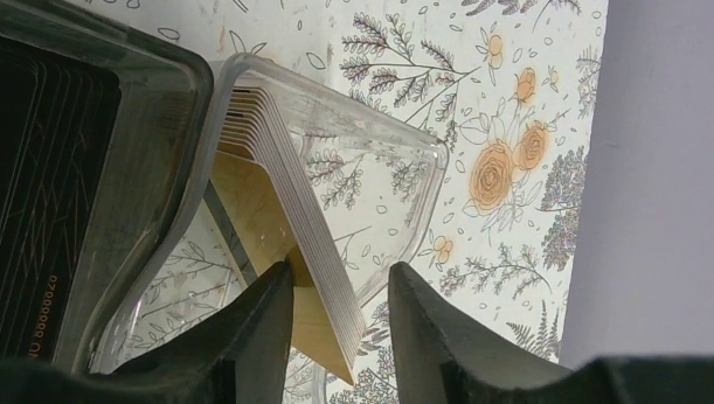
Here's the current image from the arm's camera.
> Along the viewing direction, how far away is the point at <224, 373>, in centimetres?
7.0cm
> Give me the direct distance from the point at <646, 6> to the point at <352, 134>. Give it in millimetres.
241mm
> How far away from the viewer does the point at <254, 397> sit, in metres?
0.080m
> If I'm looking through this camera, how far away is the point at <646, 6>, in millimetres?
330mm
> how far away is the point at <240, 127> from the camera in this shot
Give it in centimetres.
12.2cm
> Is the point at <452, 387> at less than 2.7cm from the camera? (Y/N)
N
